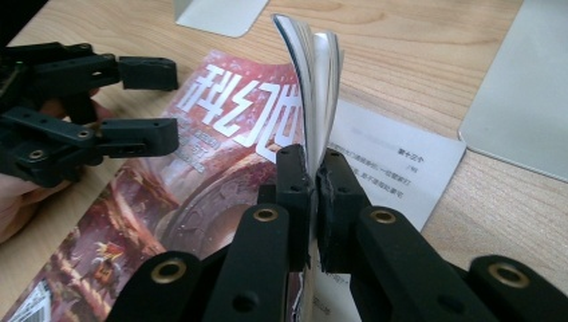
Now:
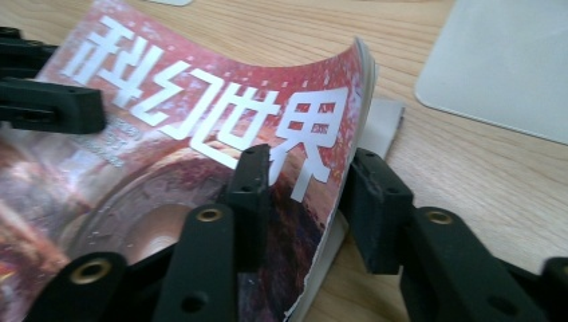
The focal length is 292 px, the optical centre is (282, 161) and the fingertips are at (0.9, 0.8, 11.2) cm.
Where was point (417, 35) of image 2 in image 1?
[462, 79]
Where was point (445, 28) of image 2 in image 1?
[489, 71]
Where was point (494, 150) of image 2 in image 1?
[536, 196]
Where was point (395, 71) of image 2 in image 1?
[441, 114]
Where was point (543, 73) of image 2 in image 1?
out of view
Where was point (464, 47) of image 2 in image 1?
[508, 94]
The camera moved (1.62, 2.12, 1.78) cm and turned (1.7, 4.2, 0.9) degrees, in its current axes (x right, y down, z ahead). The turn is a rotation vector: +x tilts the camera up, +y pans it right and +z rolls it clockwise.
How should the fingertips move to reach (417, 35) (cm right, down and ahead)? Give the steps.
Same point in image 1: (462, 79)
Lens distortion: small
With the camera's turn undone = (462, 79) rotated by (-1.7, -4.2, -0.9) degrees = (431, 89)
Parallax in y = 89 − 35 = 54 px
Pixels from centre = 89 − 161 = -72 px
Depth = (focal length × move down − pixels from centre × move ahead) / parallax = (292 × 2.12 − (-72) × 1.78) / 54 = (619.04 − (-128.16)) / 54 = 747.2 / 54 = 13.8 cm
Right of the camera = (x − centre x) × depth / focal length = (417 − 282) × 13.8 / 292 = 6.4 cm
Down from the camera = (y − centre y) × depth / focal length = (35 − 161) × 13.8 / 292 = -6.0 cm
Offset = (right, down, depth) − fingertips = (6.4, -6.0, 13.8) − (0.9, 0.8, 11.2) = (5.5, -6.8, 2.6) cm
Between the fingers? no
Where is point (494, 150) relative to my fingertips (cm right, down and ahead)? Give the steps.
Same point in image 1: (536, 196)
Lens distortion: small
With the camera's turn undone = (536, 196) rotated by (-1.7, -4.2, -0.9) degrees = (502, 199)
Parallax in y = 199 − 150 = 49 px
Pixels from centre = 199 − 161 = 38 px
Depth = (focal length × move down − pixels from centre × move ahead) / parallax = (292 × 2.12 − 38 × 1.78) / 49 = (619.04 − 67.64) / 49 = 551.4 / 49 = 11.3 cm
Right of the camera = (x − centre x) × depth / focal length = (494 − 282) × 11.3 / 292 = 8.2 cm
Down from the camera = (y − centre y) × depth / focal length = (150 − 161) × 11.3 / 292 = -0.4 cm
Offset = (right, down, depth) − fingertips = (8.2, -0.4, 11.3) − (0.9, 0.8, 11.2) = (7.3, -1.2, 0.1) cm
Between the fingers? no
